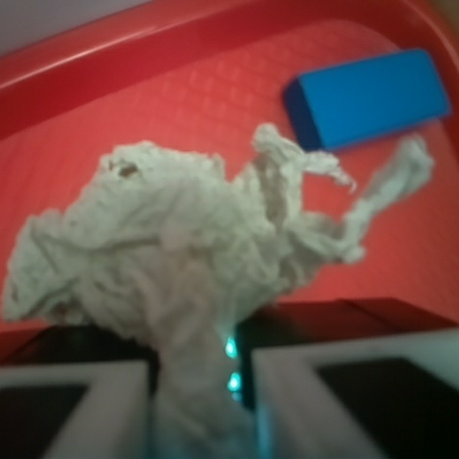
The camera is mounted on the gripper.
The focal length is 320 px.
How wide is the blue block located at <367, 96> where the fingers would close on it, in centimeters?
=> Roughly 2.9cm.
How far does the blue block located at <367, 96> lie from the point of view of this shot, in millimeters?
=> Roughly 113mm.
